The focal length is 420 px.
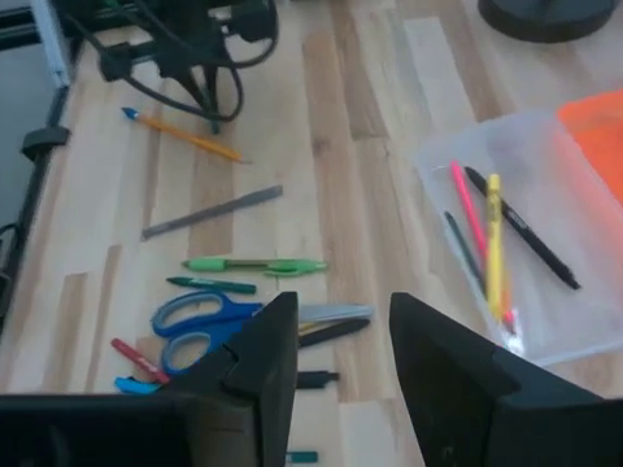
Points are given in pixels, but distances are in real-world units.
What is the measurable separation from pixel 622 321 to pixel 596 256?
5.5cm

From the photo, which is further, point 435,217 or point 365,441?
point 435,217

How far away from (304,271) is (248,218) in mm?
86

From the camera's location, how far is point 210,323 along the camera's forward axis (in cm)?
36.7

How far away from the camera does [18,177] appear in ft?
1.64

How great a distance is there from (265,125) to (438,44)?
0.23 m

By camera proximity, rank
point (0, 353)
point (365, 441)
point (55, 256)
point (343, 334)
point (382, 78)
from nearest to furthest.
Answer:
point (365, 441) < point (343, 334) < point (0, 353) < point (55, 256) < point (382, 78)

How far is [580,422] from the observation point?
43 millimetres

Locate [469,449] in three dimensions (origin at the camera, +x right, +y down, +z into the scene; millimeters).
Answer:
(25, 34, 66)

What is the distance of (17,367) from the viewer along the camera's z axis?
380 millimetres

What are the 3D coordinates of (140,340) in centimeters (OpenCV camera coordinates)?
(-15.4, 9.7, 37.7)

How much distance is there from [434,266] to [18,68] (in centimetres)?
252.3

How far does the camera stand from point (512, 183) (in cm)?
40.0

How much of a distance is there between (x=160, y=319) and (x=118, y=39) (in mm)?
451

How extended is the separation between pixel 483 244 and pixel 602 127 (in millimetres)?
184

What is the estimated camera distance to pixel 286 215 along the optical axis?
0.42m

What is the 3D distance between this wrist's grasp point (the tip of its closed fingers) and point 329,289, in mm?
269

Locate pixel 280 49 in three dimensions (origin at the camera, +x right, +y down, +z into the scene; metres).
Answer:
(-0.039, -0.236, 0.543)

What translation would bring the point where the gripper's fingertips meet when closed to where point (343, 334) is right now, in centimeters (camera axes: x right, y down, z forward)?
(1.8, 6.4, 24.2)

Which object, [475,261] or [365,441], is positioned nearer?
[365,441]

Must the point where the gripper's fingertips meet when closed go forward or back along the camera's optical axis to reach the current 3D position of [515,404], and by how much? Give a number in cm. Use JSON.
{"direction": "back", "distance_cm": 5.3}

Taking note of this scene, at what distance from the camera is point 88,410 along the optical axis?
0.04 metres

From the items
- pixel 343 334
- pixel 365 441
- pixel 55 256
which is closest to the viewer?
pixel 365 441

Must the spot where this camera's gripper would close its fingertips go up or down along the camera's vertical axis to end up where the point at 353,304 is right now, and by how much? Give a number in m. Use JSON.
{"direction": "down", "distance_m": 0.042}

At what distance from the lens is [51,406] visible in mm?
35

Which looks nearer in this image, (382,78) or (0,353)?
(0,353)

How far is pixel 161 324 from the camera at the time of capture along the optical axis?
378 millimetres
